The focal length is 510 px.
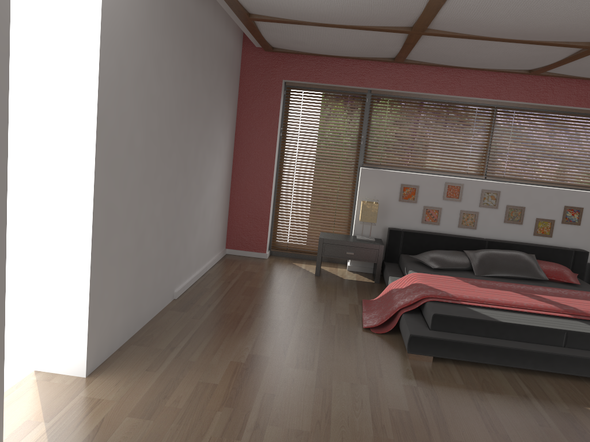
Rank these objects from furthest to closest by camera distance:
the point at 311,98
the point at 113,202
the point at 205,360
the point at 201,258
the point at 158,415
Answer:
the point at 311,98, the point at 201,258, the point at 205,360, the point at 113,202, the point at 158,415

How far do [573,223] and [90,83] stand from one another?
204 inches

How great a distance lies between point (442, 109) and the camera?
5.89m

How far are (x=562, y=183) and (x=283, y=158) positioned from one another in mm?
3251

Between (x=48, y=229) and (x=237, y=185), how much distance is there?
3.41 m

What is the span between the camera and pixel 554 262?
556cm

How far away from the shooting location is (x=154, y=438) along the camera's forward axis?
92.4 inches

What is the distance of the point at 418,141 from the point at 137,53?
383 cm

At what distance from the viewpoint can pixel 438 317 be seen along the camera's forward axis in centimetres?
362

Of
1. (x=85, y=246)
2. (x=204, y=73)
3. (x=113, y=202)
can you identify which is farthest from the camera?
(x=204, y=73)

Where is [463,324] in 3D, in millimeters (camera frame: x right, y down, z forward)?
(1191, 731, 3610)

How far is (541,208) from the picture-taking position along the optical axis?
567 centimetres

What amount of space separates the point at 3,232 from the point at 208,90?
2.96 metres

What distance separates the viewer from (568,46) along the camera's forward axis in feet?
13.2

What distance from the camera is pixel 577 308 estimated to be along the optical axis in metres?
3.95

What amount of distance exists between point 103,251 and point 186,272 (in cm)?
175

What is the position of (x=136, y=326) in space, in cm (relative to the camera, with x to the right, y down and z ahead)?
(-109, 73, 353)

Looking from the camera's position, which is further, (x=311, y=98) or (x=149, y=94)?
(x=311, y=98)

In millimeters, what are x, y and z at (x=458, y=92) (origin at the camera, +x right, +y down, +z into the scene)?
(1822, -1431, 5679)

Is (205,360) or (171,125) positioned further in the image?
(171,125)

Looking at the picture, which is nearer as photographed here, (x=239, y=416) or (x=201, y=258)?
(x=239, y=416)

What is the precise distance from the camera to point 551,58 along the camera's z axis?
4.49 metres

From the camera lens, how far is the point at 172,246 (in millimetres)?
4113
